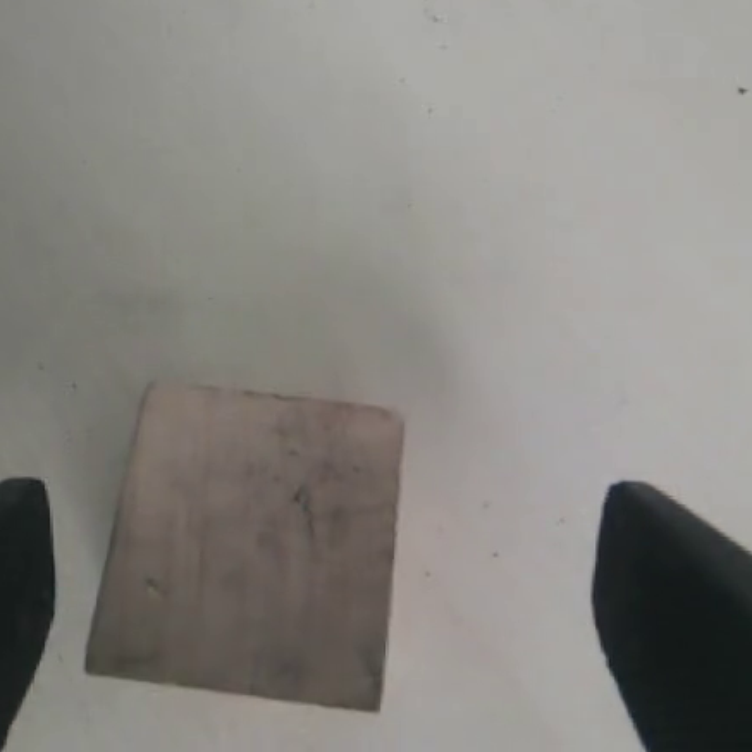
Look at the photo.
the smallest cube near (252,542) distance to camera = 4.5 inches.
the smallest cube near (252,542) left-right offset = Left 0.4 inches.
